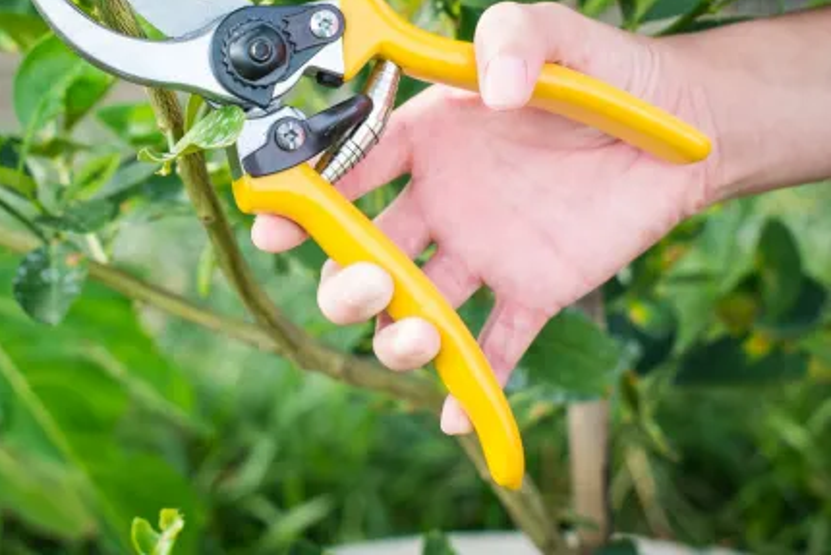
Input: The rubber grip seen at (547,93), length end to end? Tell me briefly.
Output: Physically, the rubber grip seen at (547,93) is about 4.5 inches in length.
